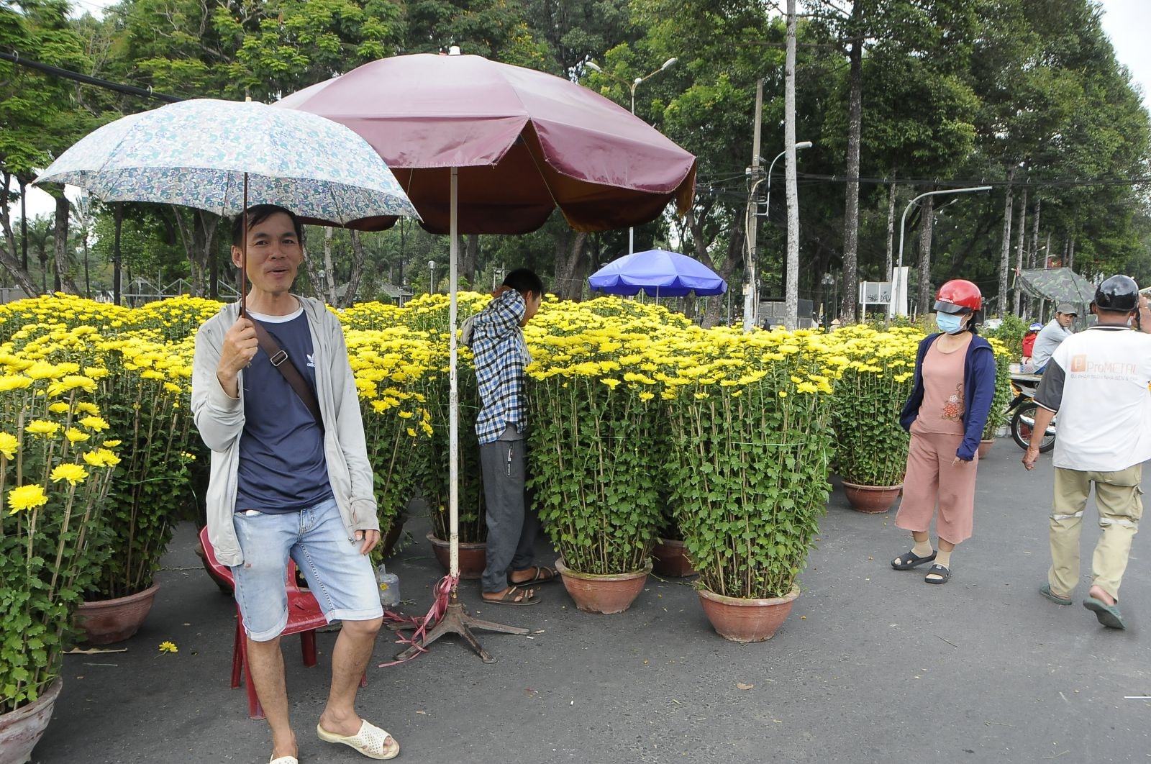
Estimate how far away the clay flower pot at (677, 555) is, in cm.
492.2
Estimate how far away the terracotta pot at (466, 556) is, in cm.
483.2
